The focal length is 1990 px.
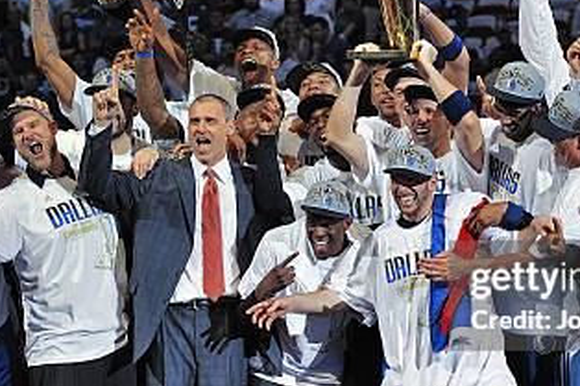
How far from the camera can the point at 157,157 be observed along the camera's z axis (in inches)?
364

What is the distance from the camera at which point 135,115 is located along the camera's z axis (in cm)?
1018

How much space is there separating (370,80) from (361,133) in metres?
0.63

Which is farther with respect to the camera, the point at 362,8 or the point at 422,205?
the point at 362,8

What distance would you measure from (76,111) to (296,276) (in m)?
1.85

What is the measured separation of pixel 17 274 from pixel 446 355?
219 cm

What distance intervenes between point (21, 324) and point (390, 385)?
2.36 m

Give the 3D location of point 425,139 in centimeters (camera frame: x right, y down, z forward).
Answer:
(63, -25, 930)

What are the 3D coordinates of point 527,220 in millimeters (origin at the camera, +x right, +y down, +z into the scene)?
(1009, 118, 8453)

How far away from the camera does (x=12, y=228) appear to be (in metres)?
9.21

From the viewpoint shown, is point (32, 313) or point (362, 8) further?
point (362, 8)

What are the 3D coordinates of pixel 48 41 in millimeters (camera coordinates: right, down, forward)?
(-1178, -741, 9780)

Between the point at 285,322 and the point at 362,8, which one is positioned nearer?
the point at 285,322

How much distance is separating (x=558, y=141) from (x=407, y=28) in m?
1.08

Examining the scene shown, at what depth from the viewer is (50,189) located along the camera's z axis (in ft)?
30.5

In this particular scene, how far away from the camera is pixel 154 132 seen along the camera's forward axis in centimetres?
943

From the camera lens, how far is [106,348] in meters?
9.16

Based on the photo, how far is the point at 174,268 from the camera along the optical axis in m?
9.12

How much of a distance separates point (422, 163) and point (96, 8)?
37.3 feet

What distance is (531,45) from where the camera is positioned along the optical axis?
9806 millimetres

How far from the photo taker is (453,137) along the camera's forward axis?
30.6 ft
